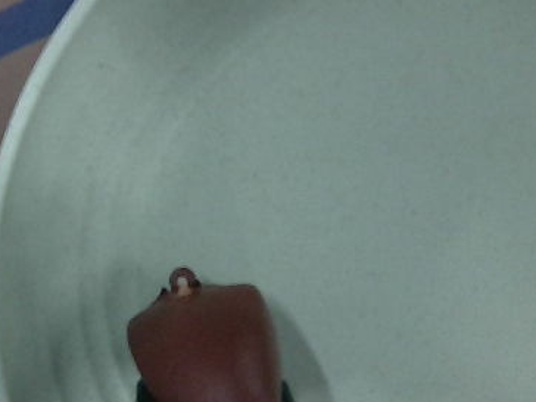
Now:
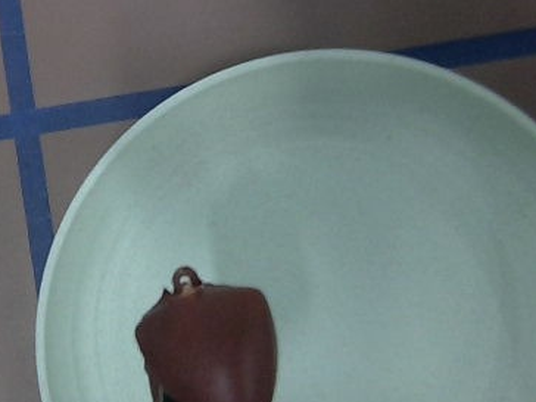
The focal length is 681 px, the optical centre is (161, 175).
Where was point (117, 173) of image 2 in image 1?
[50, 122]
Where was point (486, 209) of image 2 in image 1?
out of view
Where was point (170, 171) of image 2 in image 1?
[137, 96]
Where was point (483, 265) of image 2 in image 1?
out of view
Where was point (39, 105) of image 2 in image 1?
out of view
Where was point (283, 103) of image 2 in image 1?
out of view
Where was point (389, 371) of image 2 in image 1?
out of view
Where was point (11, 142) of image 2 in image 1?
out of view
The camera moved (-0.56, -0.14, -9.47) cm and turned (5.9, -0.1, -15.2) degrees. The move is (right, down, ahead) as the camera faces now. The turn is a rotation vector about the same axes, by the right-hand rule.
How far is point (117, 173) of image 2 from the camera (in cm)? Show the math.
In image 1: (50, 122)
Lens distortion: small
Corrected for the turn = (50, 122) rotated by (-5.9, 0.1, 15.2) degrees = (60, 164)
Shift in x = 60 − 117 = -57 px
Pixels from centre = 60 − 161 = -101 px
Depth = (focal length × move right − pixels from centre × move ahead) / shift = (681 × (-0.56) − (-101) × (-9.47)) / (-57) = (-381.36 − 956.47) / (-57) = -1337.83 / (-57) = 23.5 cm
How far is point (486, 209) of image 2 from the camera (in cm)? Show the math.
In image 1: out of view, so can't triangulate
Depth by eye ≈ 24.1 cm
